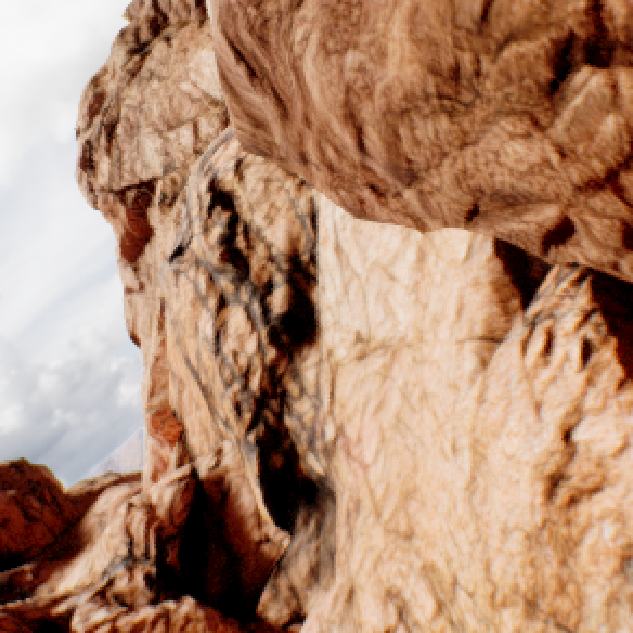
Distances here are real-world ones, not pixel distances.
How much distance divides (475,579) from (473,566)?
13 centimetres

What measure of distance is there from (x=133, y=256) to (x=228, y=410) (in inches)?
931

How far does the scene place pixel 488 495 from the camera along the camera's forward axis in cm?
883

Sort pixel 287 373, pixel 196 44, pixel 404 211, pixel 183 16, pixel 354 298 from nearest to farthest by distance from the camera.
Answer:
pixel 404 211, pixel 354 298, pixel 287 373, pixel 196 44, pixel 183 16

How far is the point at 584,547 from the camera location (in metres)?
7.64

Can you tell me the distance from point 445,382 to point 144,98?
90.0 feet

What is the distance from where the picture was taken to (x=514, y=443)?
8.58m

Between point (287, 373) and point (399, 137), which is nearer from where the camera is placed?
point (399, 137)

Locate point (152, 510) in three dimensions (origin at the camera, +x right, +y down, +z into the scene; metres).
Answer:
(-3.44, 3.81, 14.95)

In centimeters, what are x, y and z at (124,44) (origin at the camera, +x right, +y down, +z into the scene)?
(-1131, -1598, 3765)

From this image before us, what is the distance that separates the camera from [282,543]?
46.6 ft

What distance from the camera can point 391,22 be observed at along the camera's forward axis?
9154mm

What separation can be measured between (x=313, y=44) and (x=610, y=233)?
5407 millimetres

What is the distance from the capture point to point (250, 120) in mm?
14903

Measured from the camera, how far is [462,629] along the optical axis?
9.10 meters

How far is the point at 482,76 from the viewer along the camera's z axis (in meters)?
8.20

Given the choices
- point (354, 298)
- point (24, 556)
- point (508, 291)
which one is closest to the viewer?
point (508, 291)

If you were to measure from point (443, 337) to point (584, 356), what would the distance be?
7.91 ft

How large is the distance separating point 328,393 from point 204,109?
64.7 feet

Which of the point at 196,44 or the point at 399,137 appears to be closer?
the point at 399,137

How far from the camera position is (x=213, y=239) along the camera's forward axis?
52.5 feet

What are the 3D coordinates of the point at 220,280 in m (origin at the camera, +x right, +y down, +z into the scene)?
(-2.26, -0.90, 15.87)

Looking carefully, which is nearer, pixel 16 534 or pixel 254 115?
pixel 254 115
